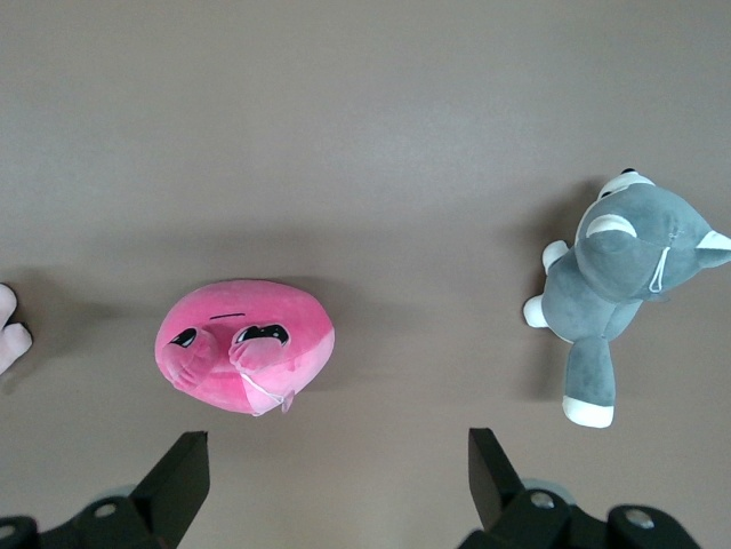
depth at the spot at pixel (310, 451) ... 602 mm.
range to the spot at pixel (23, 313) ... 557 mm.
viewer distance to the spot at pixel (35, 516) ... 615 mm.
3D dist the spot at pixel (109, 506) to the spot at pixel (78, 458) ... 630 mm.
